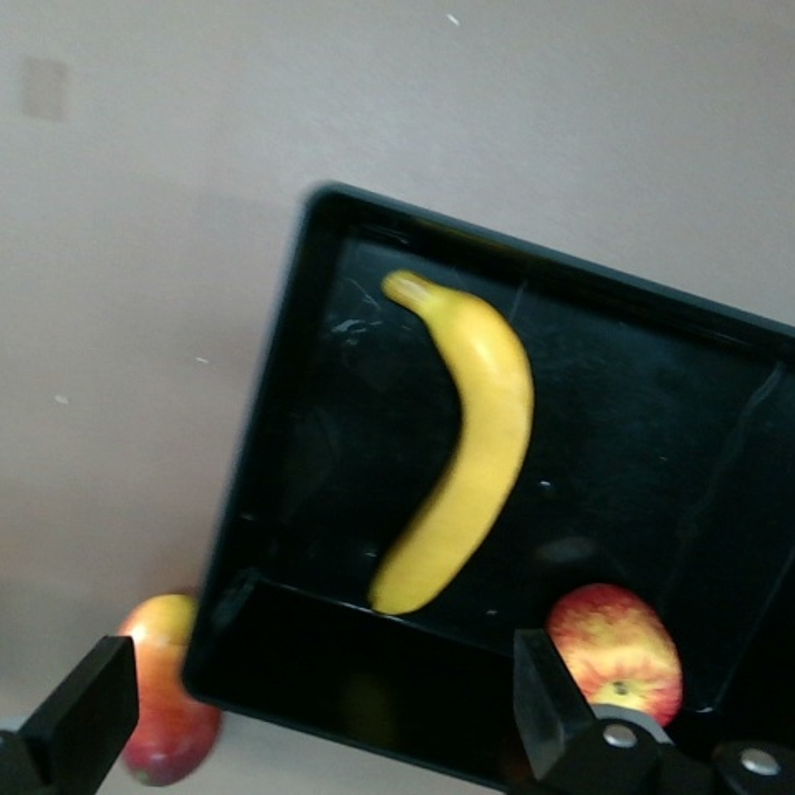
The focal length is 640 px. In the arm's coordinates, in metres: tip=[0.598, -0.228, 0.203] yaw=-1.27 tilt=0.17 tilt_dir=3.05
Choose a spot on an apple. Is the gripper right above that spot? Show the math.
Apple: pixel (616, 646)
Where the gripper would land: (374, 425)
Error right in the image: about 0.124 m
Error up in the image: about -0.098 m
Image right, in the arm's axes = (cos(yaw), sin(yaw)) = (cos(-1.27), sin(-1.27)) = (0.296, -0.955)
Image up, in the arm's axes = (-sin(yaw), cos(yaw)) = (0.955, 0.296)
Move = error right * image right + error up * image up = 0.124 * (0.296, -0.955) + (-0.098) * (0.955, 0.296) = (-0.057, -0.147) m
Goal = tip + move = (0.598, -0.228) + (-0.057, -0.147) = (0.541, -0.375) m
Distance to move = sqrt((-0.057)^2 + (-0.147)^2) = 0.158 m
Lined up (within 0.02 m)? 0.158 >= 0.02, so no
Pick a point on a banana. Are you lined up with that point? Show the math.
Banana: pixel (481, 348)
Where the gripper would land: (374, 425)
Error right in the image: about 0.056 m
Error up in the image: about 0.050 m
Image right, in the arm's axes = (cos(yaw), sin(yaw)) = (cos(-1.27), sin(-1.27)) = (0.296, -0.955)
Image up, in the arm's axes = (-sin(yaw), cos(yaw)) = (0.955, 0.296)
Move = error right * image right + error up * image up = 0.056 * (0.296, -0.955) + 0.050 * (0.955, 0.296) = (0.064, -0.039) m
Goal = tip + move = (0.598, -0.228) + (0.064, -0.039) = (0.662, -0.267) m
Distance to move = sqrt(0.064^2 + (-0.039)^2) = 0.075 m
Lined up (within 0.02 m)? 0.075 >= 0.02, so no
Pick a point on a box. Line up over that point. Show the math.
Box: pixel (713, 454)
Where the gripper would land: (374, 425)
Error right in the image: about 0.191 m
Error up in the image: about -0.017 m
Image right, in the arm's axes = (cos(yaw), sin(yaw)) = (cos(-1.27), sin(-1.27)) = (0.296, -0.955)
Image up, in the arm's axes = (-sin(yaw), cos(yaw)) = (0.955, 0.296)
Move = error right * image right + error up * image up = 0.191 * (0.296, -0.955) + (-0.017) * (0.955, 0.296) = (0.040, -0.187) m
Goal = tip + move = (0.598, -0.228) + (0.040, -0.187) = (0.638, -0.415) m
Distance to move = sqrt(0.040^2 + (-0.187)^2) = 0.191 m
Lined up already (within 0.02 m)? 0.191 >= 0.02, so no
